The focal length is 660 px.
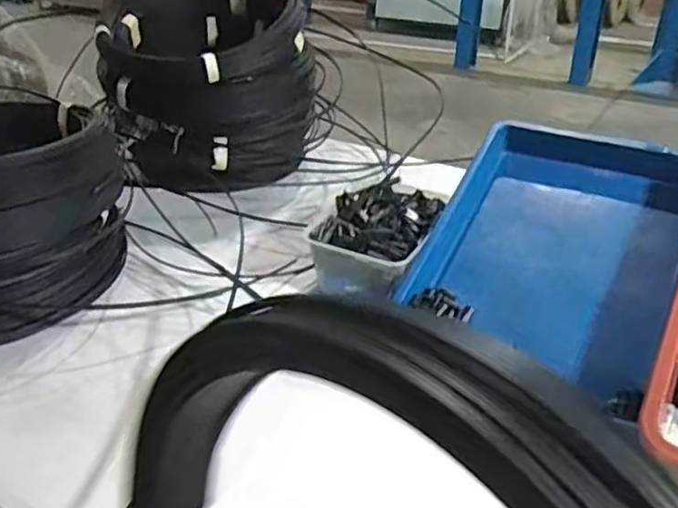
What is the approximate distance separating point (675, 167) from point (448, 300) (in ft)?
0.993

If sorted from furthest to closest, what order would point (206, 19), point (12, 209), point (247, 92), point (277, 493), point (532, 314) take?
1. point (206, 19)
2. point (247, 92)
3. point (532, 314)
4. point (12, 209)
5. point (277, 493)

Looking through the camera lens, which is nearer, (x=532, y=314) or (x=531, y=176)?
(x=532, y=314)

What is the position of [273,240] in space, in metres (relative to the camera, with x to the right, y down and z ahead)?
(-0.083, -0.017, 0.825)

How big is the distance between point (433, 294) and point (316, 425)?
199 millimetres

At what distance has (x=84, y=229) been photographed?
2.131 feet

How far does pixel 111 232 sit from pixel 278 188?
0.945ft

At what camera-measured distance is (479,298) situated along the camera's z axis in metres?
0.655

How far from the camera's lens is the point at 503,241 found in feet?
2.290

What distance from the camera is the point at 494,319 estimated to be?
636mm

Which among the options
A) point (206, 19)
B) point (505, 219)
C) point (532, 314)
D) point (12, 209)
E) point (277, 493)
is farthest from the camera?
point (206, 19)

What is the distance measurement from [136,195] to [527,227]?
0.436m

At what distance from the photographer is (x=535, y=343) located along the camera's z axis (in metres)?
0.618

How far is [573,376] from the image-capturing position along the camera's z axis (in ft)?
1.937

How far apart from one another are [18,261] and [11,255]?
0.034ft

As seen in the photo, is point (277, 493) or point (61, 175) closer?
point (277, 493)

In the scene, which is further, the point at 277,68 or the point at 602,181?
the point at 277,68

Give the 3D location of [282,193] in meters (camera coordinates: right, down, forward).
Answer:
(-0.079, -0.085, 0.913)

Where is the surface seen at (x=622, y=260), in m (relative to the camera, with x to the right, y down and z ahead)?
(0.277, 0.006, 0.656)

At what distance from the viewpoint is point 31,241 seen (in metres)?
0.602

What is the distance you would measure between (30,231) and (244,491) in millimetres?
310

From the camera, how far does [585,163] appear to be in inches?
29.31

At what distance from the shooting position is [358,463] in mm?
527
